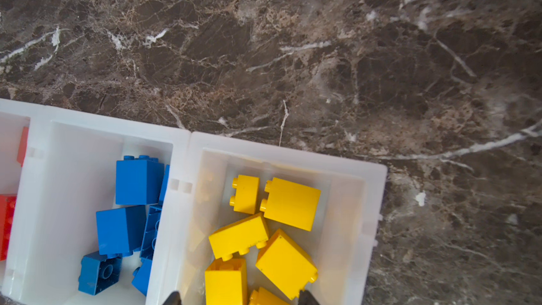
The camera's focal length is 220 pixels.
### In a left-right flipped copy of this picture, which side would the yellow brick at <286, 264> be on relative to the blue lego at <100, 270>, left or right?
left

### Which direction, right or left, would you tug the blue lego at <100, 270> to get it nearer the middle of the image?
right

